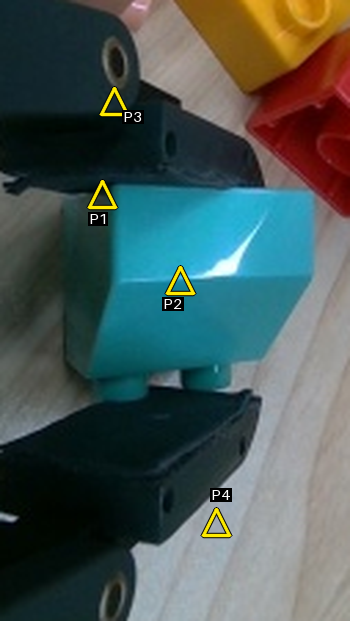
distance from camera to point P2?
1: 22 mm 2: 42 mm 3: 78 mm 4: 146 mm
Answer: 3
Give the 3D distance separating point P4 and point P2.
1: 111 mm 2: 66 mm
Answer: 2
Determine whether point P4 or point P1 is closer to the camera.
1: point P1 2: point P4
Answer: 1
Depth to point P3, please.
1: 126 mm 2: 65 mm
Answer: 2
